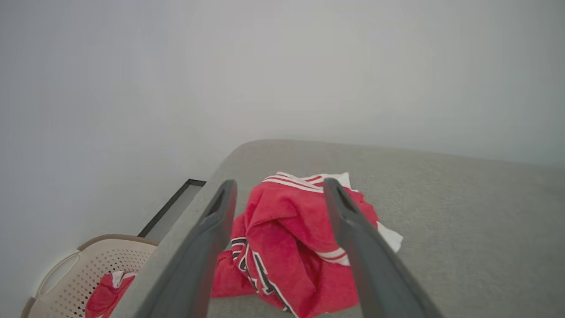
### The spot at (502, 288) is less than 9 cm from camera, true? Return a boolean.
False

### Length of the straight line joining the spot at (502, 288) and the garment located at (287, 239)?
23 cm

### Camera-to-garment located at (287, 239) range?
20 cm

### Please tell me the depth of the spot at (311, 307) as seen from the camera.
18 cm

